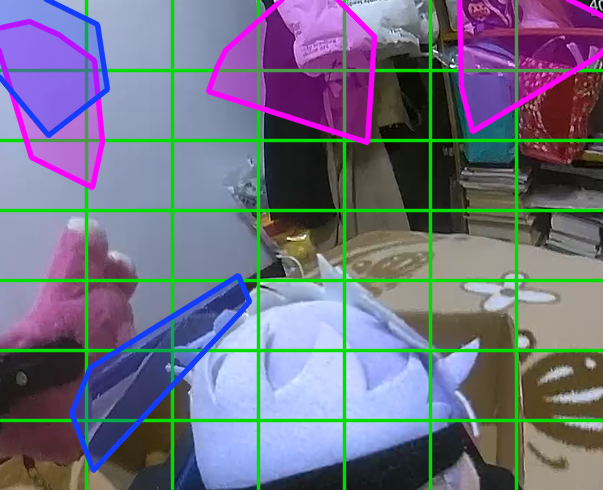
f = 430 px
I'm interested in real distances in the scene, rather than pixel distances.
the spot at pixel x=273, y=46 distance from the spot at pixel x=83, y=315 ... 43.2 inches.
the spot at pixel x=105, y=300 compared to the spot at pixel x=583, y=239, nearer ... The spot at pixel x=105, y=300.
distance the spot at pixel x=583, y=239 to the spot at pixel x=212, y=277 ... 44.3 inches.
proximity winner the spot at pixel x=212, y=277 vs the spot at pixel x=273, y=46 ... The spot at pixel x=273, y=46.
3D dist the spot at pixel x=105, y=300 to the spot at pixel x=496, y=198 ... 43.7 inches.
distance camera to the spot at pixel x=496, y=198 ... 43.1 inches.
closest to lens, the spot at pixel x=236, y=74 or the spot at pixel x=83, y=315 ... The spot at pixel x=83, y=315.
